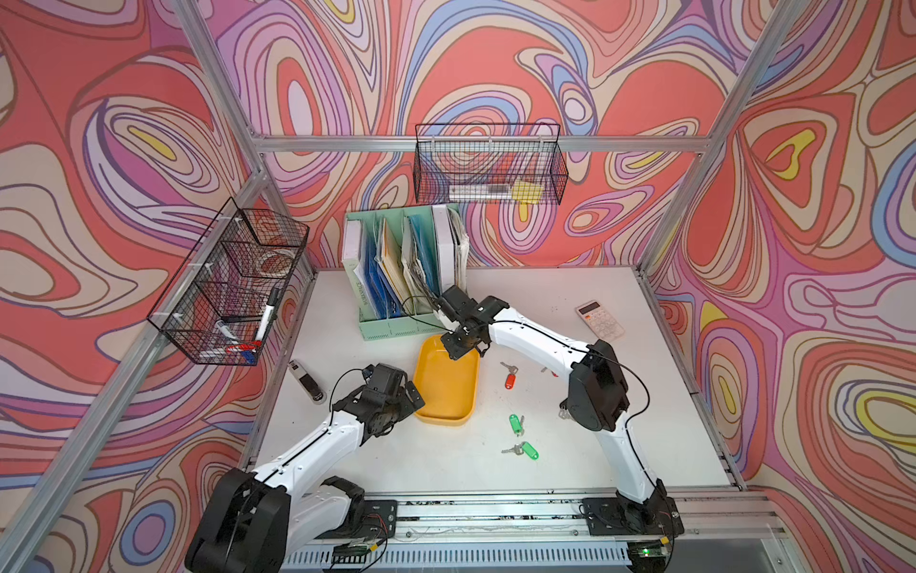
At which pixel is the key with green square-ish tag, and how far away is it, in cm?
(525, 447), 84.7 cm
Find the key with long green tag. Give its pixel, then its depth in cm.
(517, 423), 88.9 cm
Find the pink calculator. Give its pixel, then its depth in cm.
(595, 313), 108.8 cm
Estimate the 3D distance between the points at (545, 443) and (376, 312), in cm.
57.0
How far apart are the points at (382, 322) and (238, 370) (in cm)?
37.4
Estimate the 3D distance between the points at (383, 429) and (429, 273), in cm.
43.9
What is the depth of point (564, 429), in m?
0.883
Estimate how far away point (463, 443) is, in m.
0.863
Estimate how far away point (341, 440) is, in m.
0.549
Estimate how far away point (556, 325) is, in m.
1.095
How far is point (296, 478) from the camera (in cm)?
45.6
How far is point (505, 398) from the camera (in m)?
0.929
